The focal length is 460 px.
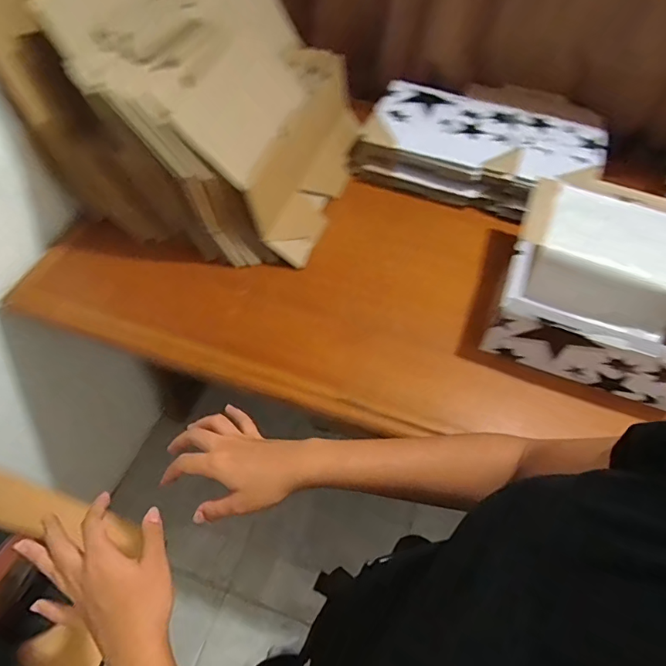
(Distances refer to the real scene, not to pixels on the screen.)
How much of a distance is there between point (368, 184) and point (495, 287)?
0.336m

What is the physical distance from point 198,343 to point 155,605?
1.352 ft

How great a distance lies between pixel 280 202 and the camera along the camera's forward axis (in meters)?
0.770

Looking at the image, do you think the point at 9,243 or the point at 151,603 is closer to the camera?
the point at 151,603

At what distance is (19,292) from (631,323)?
94.9cm

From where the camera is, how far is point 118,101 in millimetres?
601

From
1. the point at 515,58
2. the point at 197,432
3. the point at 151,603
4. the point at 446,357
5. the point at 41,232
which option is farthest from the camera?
the point at 515,58

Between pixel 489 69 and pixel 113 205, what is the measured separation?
2.826 feet

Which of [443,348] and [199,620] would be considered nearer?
[443,348]

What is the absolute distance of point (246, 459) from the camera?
0.425 m

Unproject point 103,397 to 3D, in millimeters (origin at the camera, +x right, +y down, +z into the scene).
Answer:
(-603, 170, 1223)

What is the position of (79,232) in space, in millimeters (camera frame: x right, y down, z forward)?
(-439, -173, 804)

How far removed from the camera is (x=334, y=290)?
77.1 cm

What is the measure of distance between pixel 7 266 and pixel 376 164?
664mm

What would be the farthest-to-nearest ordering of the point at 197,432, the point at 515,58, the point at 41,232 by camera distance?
the point at 515,58 > the point at 41,232 > the point at 197,432

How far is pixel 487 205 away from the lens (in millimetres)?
890

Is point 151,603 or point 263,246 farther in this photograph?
point 263,246

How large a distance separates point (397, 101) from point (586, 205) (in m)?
0.434

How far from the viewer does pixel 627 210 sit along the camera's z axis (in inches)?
29.31

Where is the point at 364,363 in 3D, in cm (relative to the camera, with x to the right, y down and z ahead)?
(4.8, 4.6, 70.6)

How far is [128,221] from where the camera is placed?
78.5cm

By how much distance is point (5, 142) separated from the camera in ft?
2.265

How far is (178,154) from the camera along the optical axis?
650 millimetres
